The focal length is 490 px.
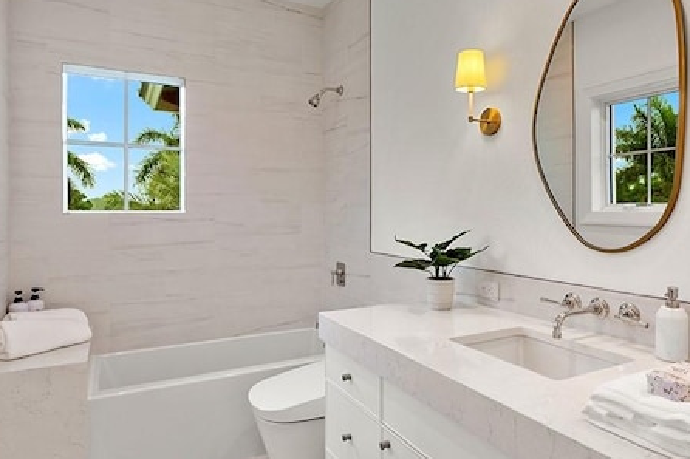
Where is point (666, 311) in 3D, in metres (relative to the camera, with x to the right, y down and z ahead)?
(0.84, 0.21, 1.23)

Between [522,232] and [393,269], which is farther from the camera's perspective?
[393,269]

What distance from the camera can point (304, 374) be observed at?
258 centimetres

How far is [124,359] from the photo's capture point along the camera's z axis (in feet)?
9.75

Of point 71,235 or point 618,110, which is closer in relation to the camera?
point 618,110

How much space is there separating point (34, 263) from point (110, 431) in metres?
1.07

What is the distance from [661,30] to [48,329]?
281 cm

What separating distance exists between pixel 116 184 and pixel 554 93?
3.10 meters

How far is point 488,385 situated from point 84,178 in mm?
3446

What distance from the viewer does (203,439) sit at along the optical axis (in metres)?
2.59

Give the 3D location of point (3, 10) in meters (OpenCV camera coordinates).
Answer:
(-1.71, -1.12, 2.62)

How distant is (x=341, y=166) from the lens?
329cm

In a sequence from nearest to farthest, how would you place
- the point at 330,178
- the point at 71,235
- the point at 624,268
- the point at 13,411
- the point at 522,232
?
the point at 624,268 → the point at 522,232 → the point at 13,411 → the point at 71,235 → the point at 330,178

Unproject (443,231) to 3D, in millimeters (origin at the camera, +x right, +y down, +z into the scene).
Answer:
(463, 6, 2271)

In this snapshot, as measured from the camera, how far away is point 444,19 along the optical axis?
2.23 meters

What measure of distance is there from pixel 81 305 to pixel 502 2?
2715 mm

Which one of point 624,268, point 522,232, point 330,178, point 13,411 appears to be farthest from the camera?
point 330,178

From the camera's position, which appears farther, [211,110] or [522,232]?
[211,110]

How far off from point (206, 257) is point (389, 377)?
81.6 inches

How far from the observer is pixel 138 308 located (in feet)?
10.2

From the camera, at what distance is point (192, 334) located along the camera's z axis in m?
3.22

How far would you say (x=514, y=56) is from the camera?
6.04ft

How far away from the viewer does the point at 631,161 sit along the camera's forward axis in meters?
1.42
